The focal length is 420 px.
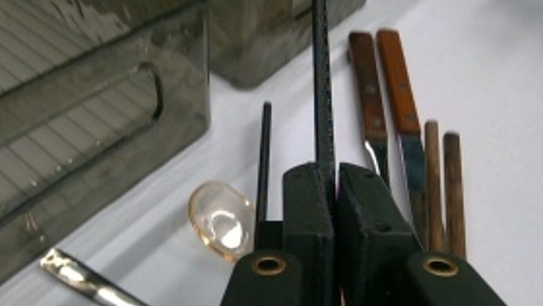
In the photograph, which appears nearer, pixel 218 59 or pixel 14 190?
pixel 14 190

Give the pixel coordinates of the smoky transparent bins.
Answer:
(26, 105)

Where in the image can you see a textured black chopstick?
(320, 64)

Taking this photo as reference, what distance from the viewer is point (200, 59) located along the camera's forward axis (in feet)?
0.619

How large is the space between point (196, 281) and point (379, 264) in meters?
0.115

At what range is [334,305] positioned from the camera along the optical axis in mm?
83

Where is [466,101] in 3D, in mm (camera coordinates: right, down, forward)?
(125, -33, 266)

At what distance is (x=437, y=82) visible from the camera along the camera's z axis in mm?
276

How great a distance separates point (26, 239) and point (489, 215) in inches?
8.23

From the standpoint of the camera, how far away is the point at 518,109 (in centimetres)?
26.5

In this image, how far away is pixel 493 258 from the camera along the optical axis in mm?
191

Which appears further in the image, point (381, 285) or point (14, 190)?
point (14, 190)

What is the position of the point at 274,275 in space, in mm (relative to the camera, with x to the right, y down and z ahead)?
(1, 20, 67)

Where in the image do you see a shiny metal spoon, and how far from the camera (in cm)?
(220, 217), 19.3 cm

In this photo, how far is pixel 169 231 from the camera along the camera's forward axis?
0.187 m

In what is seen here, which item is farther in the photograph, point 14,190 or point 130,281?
point 14,190

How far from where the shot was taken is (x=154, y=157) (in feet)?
0.659

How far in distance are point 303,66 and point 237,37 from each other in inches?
2.38

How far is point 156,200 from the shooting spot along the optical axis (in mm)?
197
